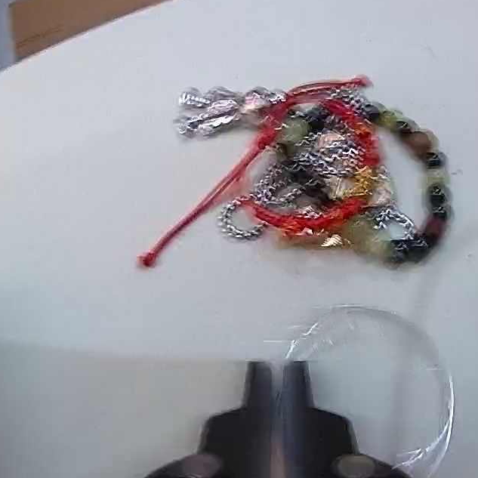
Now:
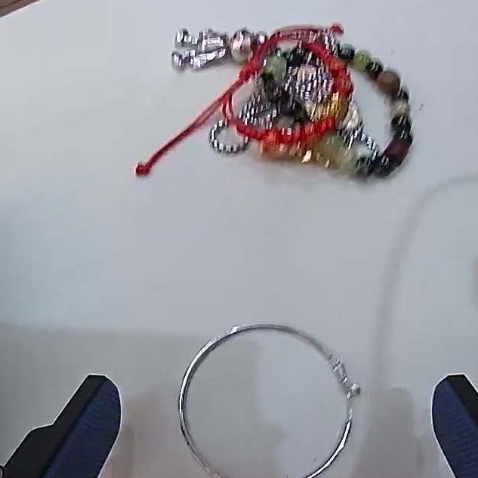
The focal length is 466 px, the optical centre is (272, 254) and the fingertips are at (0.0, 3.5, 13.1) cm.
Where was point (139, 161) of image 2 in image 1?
[142, 250]
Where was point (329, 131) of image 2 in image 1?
[357, 211]
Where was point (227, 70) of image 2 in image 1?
[240, 137]
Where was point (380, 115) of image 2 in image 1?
[413, 185]
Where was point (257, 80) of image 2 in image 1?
[274, 149]
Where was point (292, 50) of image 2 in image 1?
[313, 111]
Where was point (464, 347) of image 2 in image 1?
out of view
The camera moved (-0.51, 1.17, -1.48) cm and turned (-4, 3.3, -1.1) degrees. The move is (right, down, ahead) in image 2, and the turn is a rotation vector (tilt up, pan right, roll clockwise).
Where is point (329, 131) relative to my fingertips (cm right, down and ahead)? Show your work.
Match in image 1: (357, 211)
Lens distortion: too large to triangulate
Depth by eye ≈ 16.3 cm
Right of the camera = (x - centre x) × depth / focal length = (329 - 272) × 16.3 / 466 = 2.0 cm
Down from the camera = (y - centre y) × depth / focal length = (131 - 254) × 16.3 / 466 = -4.3 cm
Offset = (right, down, depth) - fingertips = (2.0, -4.3, 16.3) - (0.0, 3.5, 13.1) = (2.0, -7.8, 3.2) cm
If I closed now, would that point be between the fingertips? no
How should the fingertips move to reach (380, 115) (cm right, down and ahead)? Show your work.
Match in image 1: (413, 185)
Lens distortion: too large to triangulate
Depth by eye ≈ 17.8 cm
Right of the camera ≈ 4.4 cm
Down from the camera ≈ -5.6 cm
Offset = (right, down, depth) - fingertips = (4.4, -5.6, 17.8) - (0.0, 3.5, 13.1) = (4.4, -9.1, 4.7) cm
If I closed now, would that point be between the fingertips? no
